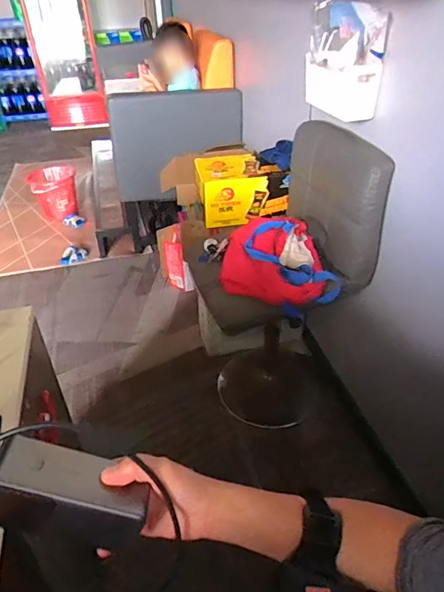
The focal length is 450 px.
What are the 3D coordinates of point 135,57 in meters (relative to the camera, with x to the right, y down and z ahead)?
(-0.423, -1.164, 2.145)

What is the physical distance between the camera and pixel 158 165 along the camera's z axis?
6.132 ft

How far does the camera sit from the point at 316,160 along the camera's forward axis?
112.8 centimetres

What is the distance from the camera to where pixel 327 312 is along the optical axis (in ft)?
3.989

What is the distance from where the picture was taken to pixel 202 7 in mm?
1796

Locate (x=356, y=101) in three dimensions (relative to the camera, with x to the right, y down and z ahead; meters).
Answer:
(0.305, -0.439, 0.987)

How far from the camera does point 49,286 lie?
2015 millimetres

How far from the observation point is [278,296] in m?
1.077

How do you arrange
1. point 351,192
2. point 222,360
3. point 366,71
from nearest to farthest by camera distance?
point 366,71 < point 351,192 < point 222,360

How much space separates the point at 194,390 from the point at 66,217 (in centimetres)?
119.2

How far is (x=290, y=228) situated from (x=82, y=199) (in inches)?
71.76

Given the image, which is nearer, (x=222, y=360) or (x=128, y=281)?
(x=222, y=360)

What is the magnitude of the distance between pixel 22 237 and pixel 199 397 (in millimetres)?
1238

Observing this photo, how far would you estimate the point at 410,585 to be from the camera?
38.3 cm

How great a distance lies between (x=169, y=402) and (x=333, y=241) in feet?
3.011

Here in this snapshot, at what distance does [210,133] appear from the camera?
178.5cm

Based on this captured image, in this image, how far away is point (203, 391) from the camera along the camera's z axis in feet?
5.686

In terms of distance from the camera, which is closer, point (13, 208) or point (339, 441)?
point (339, 441)

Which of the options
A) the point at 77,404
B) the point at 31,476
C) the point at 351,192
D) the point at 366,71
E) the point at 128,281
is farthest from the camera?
the point at 128,281

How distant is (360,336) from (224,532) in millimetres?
837

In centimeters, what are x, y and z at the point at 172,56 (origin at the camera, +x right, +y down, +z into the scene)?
(-19.7, -95.9, 175.4)

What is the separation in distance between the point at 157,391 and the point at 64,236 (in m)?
1.037

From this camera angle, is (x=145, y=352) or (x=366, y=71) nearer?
(x=366, y=71)
